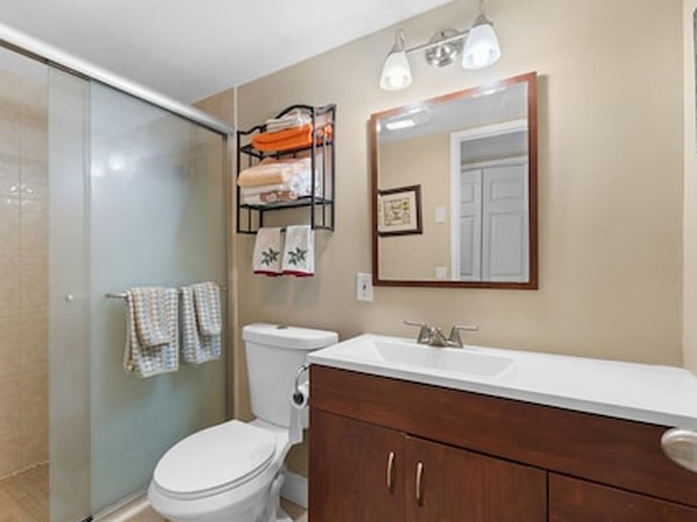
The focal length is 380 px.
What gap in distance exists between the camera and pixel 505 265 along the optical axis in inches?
59.3

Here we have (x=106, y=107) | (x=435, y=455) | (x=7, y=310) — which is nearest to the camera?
(x=435, y=455)

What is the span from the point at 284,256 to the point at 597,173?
46.1 inches

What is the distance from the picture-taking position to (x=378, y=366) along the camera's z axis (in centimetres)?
116

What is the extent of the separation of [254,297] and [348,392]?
39.0 inches

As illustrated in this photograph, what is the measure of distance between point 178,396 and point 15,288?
3.54ft

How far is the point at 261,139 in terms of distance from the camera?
1812 millimetres

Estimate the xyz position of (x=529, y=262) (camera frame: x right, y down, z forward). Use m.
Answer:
(0.60, 0.01, 1.47)

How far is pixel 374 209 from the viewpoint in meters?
1.71

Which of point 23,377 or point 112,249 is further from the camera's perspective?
point 23,377

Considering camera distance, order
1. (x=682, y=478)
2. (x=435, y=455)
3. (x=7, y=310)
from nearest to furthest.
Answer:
(x=682, y=478) → (x=435, y=455) → (x=7, y=310)

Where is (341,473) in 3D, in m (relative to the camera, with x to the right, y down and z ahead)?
(-0.03, 0.67, 1.21)

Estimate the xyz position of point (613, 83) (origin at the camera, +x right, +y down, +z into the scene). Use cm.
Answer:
(80, -55, 140)

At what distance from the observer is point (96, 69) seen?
134cm

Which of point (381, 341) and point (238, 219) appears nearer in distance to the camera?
point (381, 341)

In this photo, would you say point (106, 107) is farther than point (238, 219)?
No

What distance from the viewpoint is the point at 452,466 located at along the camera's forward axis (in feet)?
3.50

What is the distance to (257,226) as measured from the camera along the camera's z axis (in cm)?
203

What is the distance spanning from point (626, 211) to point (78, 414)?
2.05 m

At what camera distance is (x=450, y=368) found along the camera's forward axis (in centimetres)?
145

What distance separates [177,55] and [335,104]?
803 millimetres

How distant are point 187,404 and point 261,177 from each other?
3.92ft

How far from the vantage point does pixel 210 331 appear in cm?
176
